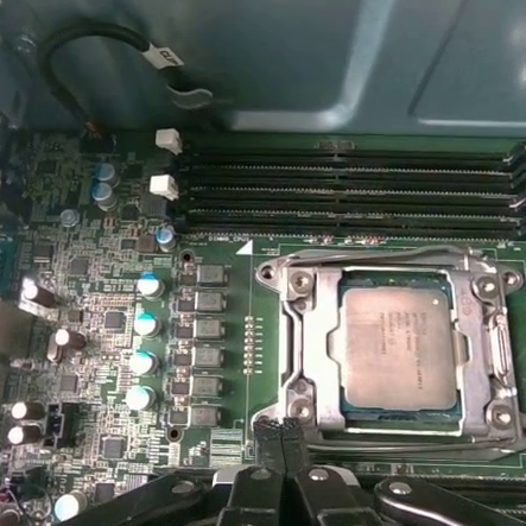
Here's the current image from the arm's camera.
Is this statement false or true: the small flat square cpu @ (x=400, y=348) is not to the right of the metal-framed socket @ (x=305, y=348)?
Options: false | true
false
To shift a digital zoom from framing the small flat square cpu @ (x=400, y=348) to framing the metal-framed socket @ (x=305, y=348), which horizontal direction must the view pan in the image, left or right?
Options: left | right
left
